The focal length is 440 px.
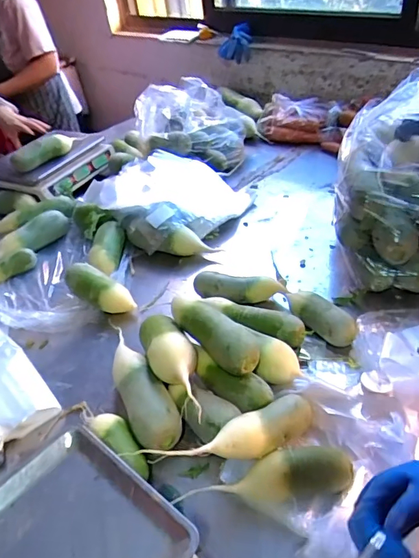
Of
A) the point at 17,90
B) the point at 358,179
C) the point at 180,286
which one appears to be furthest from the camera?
the point at 17,90

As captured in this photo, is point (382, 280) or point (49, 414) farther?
point (382, 280)

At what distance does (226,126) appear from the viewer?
1.44m

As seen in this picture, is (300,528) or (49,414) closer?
(300,528)

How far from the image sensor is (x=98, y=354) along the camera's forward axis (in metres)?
0.84

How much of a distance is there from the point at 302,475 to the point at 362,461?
0.09 m

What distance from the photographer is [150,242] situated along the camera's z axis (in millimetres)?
1053

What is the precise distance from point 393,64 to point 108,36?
5.364 feet

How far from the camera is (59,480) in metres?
0.55

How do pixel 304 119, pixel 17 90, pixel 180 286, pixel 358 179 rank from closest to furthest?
pixel 358 179 < pixel 180 286 < pixel 304 119 < pixel 17 90

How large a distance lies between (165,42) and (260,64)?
0.56 metres

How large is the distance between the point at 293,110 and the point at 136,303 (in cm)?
100.3

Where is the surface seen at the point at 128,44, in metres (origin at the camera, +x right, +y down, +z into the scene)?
(-0.419, -1.225, 2.337)

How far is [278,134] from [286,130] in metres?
0.03

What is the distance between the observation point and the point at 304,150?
4.870 feet

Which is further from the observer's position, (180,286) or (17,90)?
(17,90)

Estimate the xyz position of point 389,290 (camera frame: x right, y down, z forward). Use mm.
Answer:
(363, 24, 852)

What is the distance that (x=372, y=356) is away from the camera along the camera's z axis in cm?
71.8

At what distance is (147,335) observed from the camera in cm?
80.9

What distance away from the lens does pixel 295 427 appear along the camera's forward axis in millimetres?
622

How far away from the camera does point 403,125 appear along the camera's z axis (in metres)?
0.80

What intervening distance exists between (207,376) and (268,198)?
0.67 m

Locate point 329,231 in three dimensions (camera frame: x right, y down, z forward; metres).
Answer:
(0.298, -0.117, 1.062)
